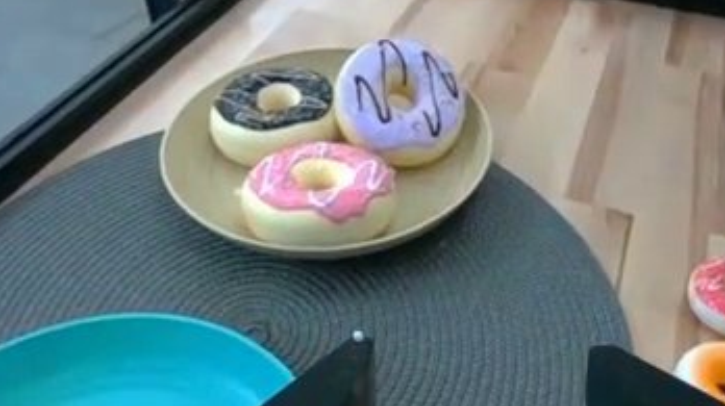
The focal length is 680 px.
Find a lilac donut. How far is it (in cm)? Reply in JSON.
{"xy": [396, 84], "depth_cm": 41.5}
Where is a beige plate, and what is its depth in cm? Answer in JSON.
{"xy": [203, 178], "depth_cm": 40.0}
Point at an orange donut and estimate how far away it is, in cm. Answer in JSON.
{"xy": [721, 365], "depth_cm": 31.1}
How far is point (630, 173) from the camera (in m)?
0.430
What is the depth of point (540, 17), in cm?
57.2
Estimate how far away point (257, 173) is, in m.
0.365
